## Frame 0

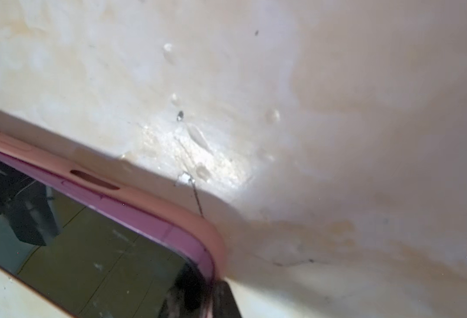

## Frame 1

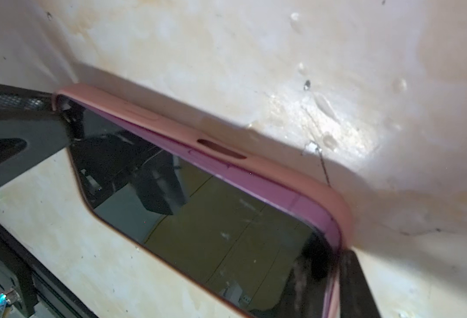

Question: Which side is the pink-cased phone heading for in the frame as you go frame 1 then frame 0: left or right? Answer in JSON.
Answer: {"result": "left"}

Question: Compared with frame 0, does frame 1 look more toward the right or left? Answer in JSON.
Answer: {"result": "left"}

